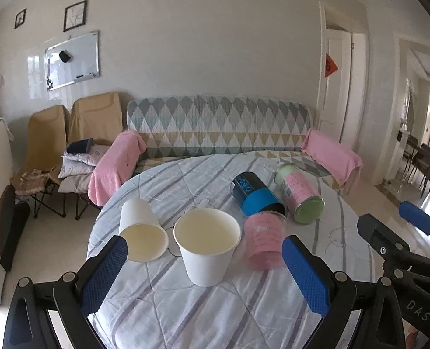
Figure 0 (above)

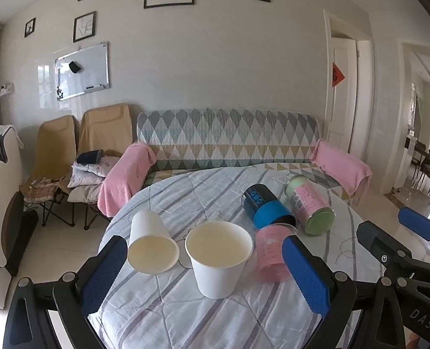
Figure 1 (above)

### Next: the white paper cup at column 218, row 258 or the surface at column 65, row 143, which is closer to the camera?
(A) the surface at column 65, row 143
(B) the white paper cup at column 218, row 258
B

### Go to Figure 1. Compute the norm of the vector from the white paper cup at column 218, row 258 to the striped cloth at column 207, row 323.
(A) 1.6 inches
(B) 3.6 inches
B

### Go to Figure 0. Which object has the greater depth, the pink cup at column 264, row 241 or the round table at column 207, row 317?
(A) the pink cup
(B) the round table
A

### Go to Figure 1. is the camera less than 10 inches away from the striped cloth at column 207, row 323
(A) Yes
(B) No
A

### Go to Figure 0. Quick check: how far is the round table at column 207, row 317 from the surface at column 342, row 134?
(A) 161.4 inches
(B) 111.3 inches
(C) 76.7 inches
B

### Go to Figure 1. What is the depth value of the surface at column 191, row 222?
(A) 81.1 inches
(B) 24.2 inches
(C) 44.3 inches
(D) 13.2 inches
D

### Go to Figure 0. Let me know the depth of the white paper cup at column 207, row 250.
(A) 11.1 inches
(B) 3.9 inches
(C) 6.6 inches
C

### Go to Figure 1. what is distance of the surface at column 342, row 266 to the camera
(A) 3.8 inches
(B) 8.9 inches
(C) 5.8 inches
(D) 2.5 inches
B

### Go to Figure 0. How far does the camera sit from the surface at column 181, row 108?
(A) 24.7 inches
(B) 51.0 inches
B

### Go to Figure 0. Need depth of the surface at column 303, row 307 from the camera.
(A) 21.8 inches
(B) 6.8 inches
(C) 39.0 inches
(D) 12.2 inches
B

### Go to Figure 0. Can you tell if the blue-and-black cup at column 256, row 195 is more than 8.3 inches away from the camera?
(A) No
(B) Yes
B

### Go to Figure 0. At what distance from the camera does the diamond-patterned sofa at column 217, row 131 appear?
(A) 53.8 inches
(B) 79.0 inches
A

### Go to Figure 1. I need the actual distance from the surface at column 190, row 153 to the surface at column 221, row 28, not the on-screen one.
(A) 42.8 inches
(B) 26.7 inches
A

